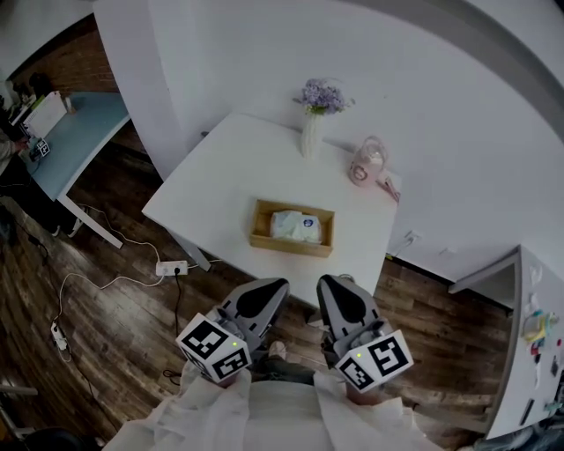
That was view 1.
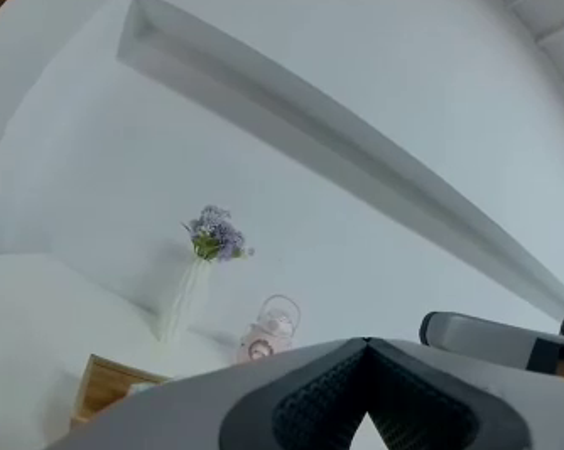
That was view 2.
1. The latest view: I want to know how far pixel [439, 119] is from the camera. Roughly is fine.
Estimated at 28in.
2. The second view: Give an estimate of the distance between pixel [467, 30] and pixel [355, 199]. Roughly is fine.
About 40in, straight-line.
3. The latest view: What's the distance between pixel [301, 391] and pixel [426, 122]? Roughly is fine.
Best guess: 34in.
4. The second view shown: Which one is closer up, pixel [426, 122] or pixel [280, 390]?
Pixel [280, 390], it seems.
